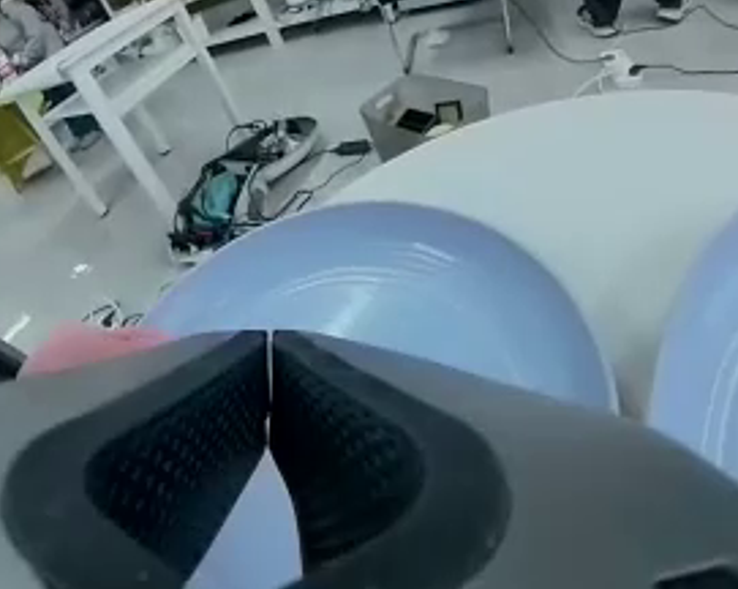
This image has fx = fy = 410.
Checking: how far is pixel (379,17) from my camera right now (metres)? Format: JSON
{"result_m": 2.25}
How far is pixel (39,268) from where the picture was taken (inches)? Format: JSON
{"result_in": 65}
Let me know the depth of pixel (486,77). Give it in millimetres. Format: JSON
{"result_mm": 1507}
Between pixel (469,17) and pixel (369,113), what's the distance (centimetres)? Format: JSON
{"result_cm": 120}
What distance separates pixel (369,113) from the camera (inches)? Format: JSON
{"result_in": 49}
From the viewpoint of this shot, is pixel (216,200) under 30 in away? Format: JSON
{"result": false}
